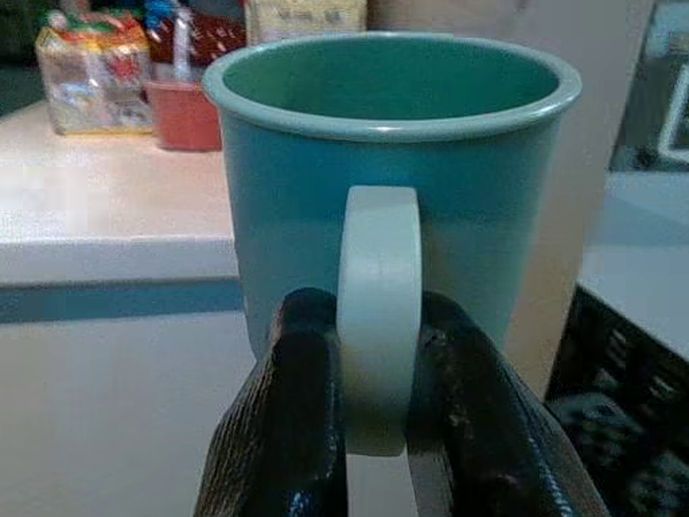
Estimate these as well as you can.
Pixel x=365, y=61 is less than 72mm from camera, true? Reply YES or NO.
NO
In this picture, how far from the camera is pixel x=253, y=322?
143mm
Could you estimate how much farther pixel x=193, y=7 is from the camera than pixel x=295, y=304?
722mm
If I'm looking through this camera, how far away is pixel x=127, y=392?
460mm
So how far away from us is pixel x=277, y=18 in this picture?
668mm
